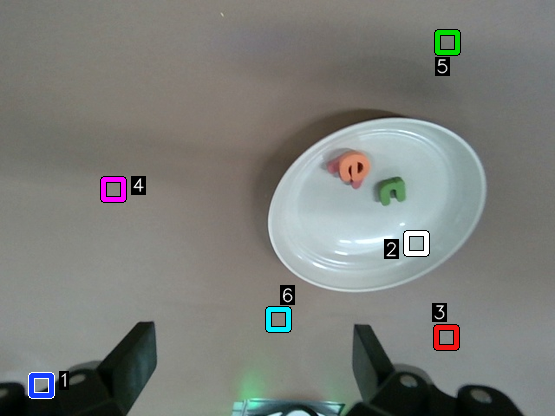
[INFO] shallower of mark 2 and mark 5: mark 5
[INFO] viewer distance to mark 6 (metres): 0.43
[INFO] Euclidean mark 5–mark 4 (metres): 0.30
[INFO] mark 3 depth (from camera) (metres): 0.47
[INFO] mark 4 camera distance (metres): 0.31
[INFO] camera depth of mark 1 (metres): 0.51
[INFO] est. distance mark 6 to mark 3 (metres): 0.24
